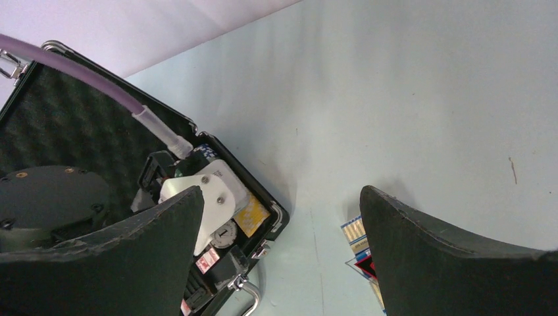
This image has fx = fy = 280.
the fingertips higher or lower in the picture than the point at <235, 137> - Lower.
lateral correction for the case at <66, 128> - Left.
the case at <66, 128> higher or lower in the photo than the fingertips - Higher.
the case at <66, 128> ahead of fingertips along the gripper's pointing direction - 17.9 centimeters.
